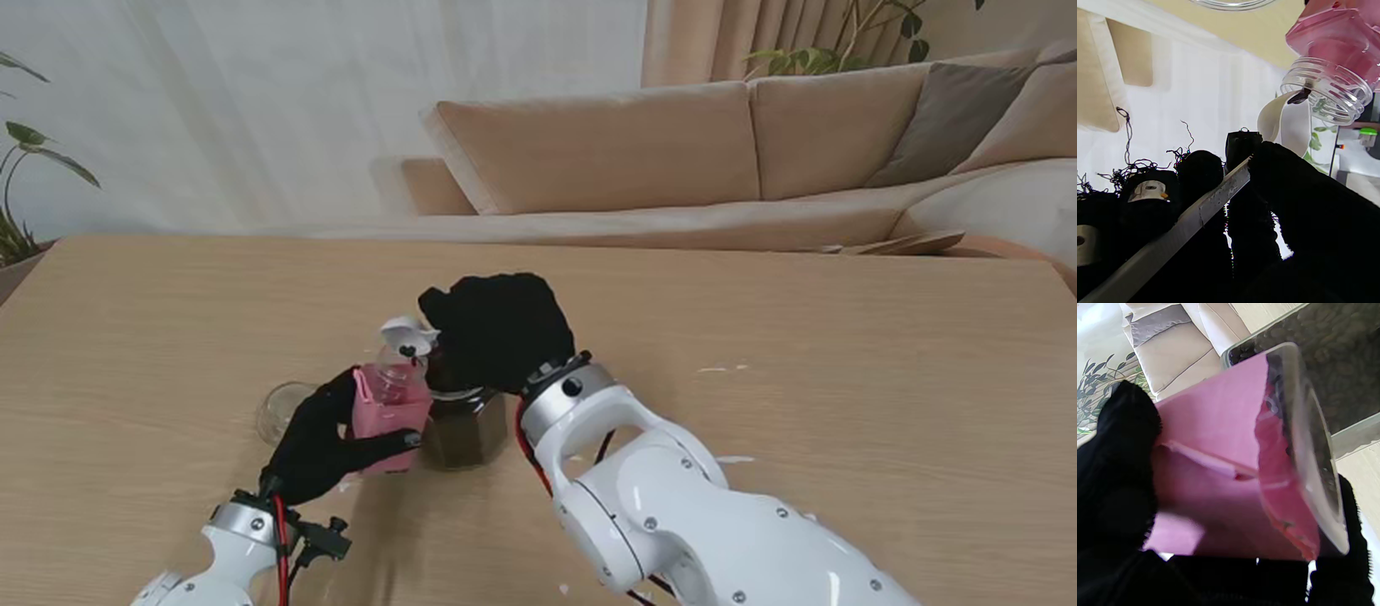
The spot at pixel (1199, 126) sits 57.2 cm from the camera.
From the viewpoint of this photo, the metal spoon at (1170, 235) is 6.7 cm away.
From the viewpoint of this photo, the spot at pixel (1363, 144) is 275.9 cm away.
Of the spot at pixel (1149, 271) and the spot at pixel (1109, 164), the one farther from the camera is the spot at pixel (1109, 164).
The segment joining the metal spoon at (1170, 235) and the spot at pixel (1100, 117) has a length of 40.2 cm.
